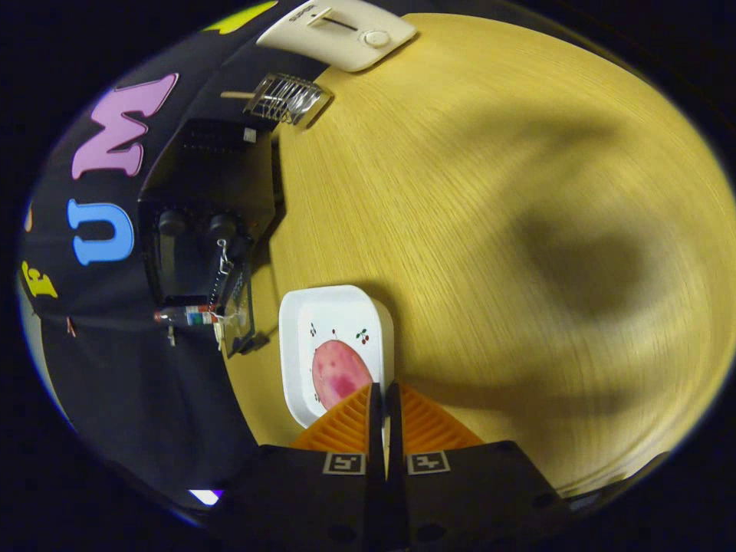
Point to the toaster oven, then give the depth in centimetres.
(205, 207), 22.9 cm
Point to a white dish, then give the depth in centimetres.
(335, 307), 20.3 cm
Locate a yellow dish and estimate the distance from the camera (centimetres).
No yellow dish in view, so I can't say.
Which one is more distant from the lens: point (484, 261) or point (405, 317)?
Point (405, 317).
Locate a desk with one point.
(504, 230)
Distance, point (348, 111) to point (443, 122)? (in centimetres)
13.7 cm
